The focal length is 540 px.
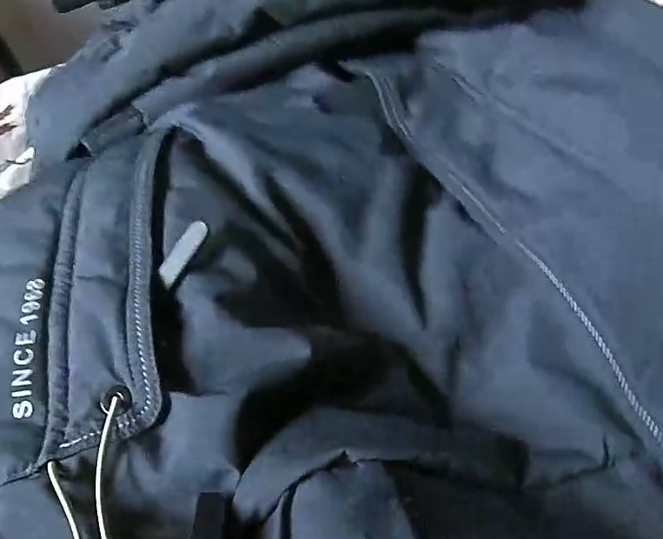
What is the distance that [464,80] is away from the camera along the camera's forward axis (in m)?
0.249

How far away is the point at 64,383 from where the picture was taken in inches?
5.55

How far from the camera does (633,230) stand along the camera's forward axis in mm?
152

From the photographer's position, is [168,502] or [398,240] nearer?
[168,502]

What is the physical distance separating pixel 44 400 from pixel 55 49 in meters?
1.952

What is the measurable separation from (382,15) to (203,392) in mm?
256

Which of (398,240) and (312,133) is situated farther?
(312,133)

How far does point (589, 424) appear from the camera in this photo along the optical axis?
13.1cm

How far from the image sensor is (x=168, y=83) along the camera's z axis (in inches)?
10.83

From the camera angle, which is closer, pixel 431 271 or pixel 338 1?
pixel 431 271

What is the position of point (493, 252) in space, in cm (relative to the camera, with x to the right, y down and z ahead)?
(5.5, -0.7, 17.6)

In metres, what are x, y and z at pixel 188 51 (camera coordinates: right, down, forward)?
(-0.075, -0.125, 0.275)

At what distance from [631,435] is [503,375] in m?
0.044

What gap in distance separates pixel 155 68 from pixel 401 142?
14.9 centimetres

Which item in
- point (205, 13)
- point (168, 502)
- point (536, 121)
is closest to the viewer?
point (168, 502)

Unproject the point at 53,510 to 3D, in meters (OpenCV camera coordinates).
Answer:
(-0.074, 0.063, 0.117)

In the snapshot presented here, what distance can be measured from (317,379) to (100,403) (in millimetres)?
62

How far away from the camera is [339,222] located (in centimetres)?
18.6

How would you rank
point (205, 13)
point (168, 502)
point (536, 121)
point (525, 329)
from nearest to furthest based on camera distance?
point (168, 502), point (525, 329), point (536, 121), point (205, 13)

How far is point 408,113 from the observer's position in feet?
0.788

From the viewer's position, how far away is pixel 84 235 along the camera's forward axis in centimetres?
18.1

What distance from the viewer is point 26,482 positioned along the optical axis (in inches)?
4.82

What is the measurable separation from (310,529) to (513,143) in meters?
0.169
